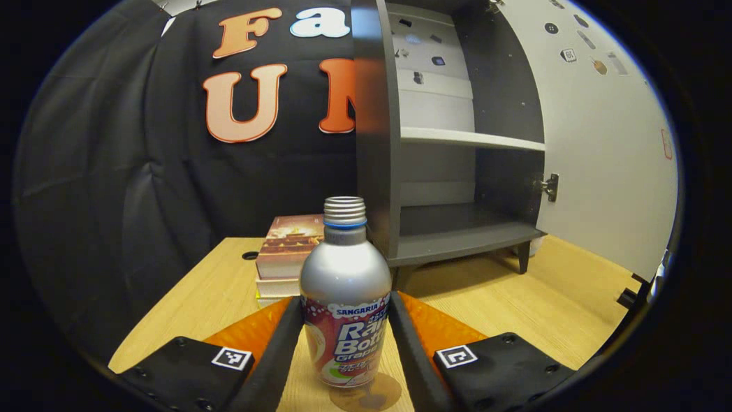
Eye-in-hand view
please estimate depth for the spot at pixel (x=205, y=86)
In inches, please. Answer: Maybe 21.7 inches.
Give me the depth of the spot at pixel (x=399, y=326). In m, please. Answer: It's 0.108 metres away.
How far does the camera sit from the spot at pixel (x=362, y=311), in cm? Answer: It's 11.0 centimetres away.
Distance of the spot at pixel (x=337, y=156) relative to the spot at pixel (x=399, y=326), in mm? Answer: approx 651 millimetres
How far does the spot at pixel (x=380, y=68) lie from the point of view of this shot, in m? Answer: About 0.274 metres.
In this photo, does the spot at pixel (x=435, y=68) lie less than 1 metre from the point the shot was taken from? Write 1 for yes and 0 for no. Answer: 1
